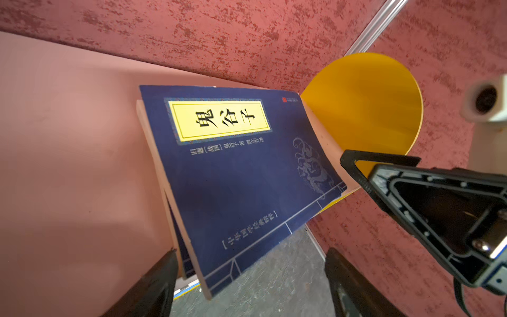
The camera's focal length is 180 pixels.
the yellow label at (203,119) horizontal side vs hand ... left
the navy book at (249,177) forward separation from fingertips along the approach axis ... 56 millimetres
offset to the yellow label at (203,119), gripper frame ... 38 millimetres to the left, then 50 millimetres up, then 76 millimetres forward
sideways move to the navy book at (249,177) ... 2 millimetres to the left
